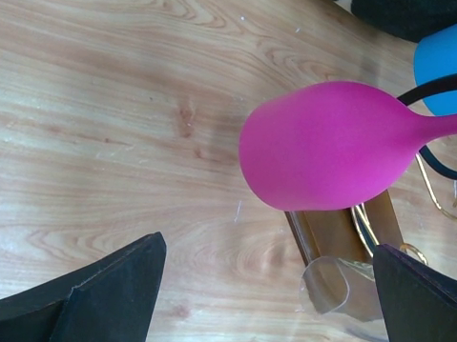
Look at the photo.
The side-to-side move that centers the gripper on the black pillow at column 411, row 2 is 12 cm right.
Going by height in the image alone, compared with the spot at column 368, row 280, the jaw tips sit higher.
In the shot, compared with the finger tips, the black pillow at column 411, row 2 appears higher.
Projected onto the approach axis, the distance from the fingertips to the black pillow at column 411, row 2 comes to 26 cm.
